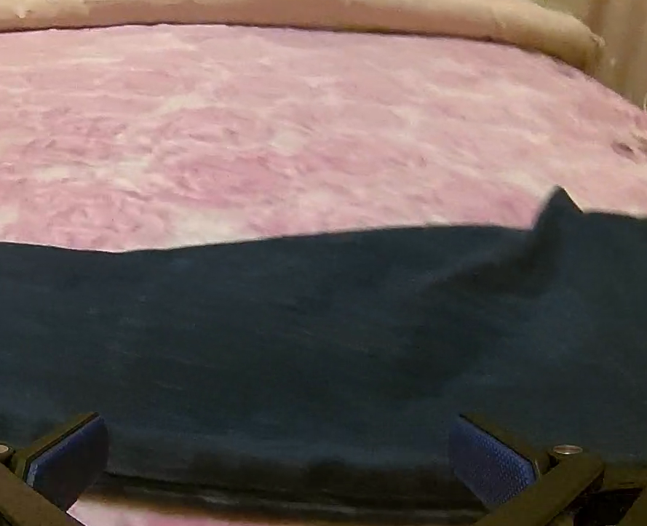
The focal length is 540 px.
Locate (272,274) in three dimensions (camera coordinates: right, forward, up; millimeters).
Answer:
(-27, 283, -6)

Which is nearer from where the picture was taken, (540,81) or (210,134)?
(210,134)

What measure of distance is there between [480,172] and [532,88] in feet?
1.218

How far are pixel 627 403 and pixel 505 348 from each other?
6.6cm

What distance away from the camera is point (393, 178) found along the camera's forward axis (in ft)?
1.477

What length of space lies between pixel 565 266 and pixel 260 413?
0.207m

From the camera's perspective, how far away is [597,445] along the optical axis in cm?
19.3

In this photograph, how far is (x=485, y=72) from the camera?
796 mm

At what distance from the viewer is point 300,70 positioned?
0.715 meters

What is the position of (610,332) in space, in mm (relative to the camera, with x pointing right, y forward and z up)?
(154, 259, -35)

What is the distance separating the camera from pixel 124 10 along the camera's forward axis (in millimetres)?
925

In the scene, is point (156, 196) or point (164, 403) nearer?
point (164, 403)

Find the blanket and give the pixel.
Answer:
[203,132]

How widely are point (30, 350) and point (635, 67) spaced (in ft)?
5.963

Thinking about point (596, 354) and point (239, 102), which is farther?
point (239, 102)

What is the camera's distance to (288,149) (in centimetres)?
48.9

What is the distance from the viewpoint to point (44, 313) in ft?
0.805

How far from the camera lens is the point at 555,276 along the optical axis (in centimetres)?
29.9
